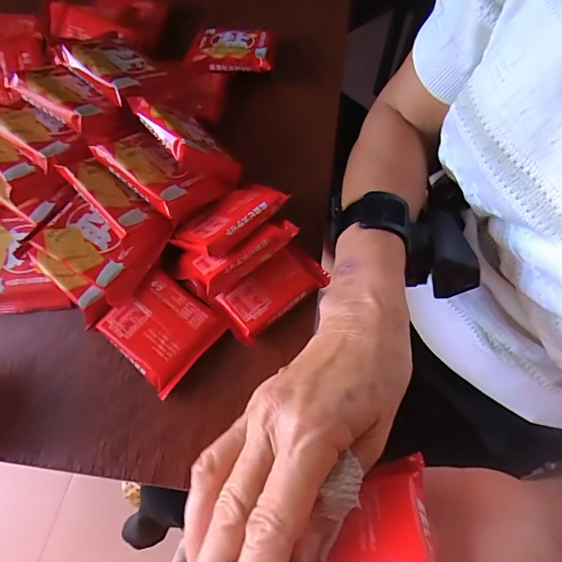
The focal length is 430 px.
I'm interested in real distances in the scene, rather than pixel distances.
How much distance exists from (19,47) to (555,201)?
49.3 centimetres

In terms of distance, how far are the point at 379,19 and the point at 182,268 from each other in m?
1.004

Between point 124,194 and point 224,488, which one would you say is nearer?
point 224,488

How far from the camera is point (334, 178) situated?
0.406 m

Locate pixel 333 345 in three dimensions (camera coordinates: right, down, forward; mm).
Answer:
(27, 33, 218)

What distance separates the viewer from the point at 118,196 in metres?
0.338

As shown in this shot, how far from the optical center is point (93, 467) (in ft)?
1.054

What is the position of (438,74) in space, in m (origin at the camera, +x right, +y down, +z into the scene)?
(0.108, -0.142, 0.291)

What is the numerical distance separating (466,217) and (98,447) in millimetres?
347

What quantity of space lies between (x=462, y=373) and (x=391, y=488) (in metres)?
0.214

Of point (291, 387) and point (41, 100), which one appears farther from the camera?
point (41, 100)

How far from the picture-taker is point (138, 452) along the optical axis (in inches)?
12.69

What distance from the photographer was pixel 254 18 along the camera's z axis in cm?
73.6

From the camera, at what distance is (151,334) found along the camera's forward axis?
339 mm

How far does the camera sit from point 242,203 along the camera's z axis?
1.148 ft

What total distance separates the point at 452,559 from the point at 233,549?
0.096 meters

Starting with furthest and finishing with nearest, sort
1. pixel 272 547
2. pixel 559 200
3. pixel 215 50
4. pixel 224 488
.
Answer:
pixel 215 50 → pixel 559 200 → pixel 224 488 → pixel 272 547

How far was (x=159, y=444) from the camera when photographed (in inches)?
12.75

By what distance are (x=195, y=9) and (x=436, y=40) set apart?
401 millimetres

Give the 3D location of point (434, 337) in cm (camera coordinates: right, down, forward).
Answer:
(13.8, 5.1, 38.2)

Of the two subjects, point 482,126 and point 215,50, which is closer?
point 482,126

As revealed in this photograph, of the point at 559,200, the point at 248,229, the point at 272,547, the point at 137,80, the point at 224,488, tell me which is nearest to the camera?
the point at 272,547

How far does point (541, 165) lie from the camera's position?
0.228 m
